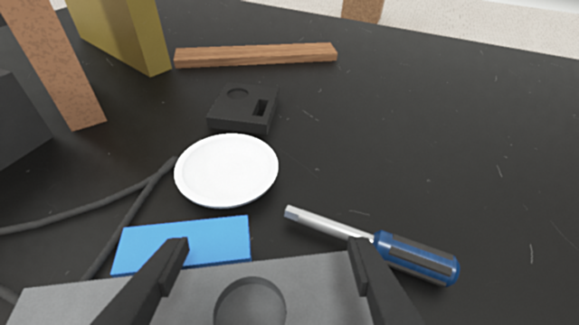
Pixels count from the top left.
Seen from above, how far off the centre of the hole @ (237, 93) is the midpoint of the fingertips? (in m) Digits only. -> 0.201
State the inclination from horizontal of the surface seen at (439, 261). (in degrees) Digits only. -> 7
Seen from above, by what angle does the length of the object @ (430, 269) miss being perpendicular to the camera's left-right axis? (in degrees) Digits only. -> 69
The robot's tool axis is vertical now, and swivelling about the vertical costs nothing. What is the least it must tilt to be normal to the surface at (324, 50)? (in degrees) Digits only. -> 2
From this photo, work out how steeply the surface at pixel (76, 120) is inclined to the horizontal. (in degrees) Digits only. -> 90
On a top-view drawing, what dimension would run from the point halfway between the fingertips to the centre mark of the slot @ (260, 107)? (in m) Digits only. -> 0.174
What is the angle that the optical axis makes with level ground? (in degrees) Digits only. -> 44
